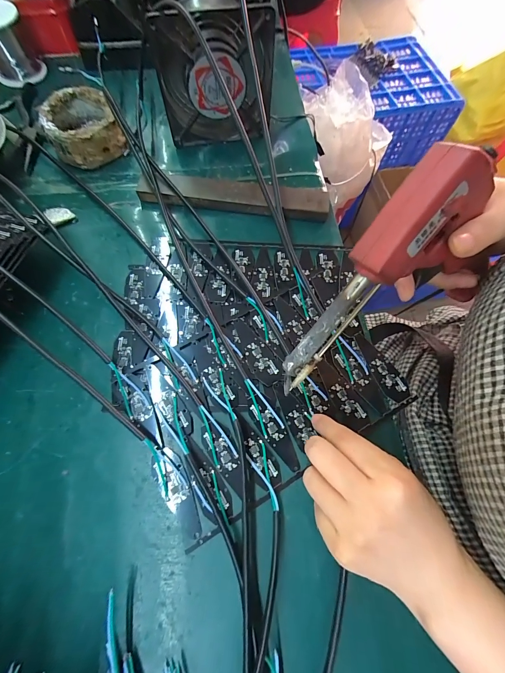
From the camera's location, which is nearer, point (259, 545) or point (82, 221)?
point (259, 545)

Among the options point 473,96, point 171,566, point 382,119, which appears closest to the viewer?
point 171,566

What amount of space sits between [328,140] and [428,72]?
832mm

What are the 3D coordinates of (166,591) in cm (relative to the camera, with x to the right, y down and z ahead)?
(-5.9, 17.6, 20.3)

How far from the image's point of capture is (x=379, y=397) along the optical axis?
0.25 metres

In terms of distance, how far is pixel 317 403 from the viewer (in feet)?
0.82

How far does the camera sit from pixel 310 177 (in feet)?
1.15

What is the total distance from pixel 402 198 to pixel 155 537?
0.28 meters

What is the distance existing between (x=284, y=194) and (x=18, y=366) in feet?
1.01

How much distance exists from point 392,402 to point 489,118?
4.659ft

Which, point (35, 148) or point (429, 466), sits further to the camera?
point (35, 148)

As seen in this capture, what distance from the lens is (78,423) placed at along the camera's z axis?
0.795 feet

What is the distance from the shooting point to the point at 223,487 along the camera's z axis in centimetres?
22.7

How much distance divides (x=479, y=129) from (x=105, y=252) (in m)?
1.46

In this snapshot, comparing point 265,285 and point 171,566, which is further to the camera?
point 265,285

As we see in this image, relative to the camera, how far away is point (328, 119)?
1.847 ft

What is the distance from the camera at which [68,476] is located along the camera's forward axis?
228 mm

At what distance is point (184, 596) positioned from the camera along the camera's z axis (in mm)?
202

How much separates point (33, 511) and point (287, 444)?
0.20 m

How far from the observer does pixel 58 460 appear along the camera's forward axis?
0.760 ft

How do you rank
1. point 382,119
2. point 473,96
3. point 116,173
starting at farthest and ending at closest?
point 473,96 → point 382,119 → point 116,173

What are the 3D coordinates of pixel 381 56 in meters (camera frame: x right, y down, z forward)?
(0.453, -0.987, 1.032)

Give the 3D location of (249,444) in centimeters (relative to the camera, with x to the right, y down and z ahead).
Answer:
(-0.2, 8.8, 23.8)
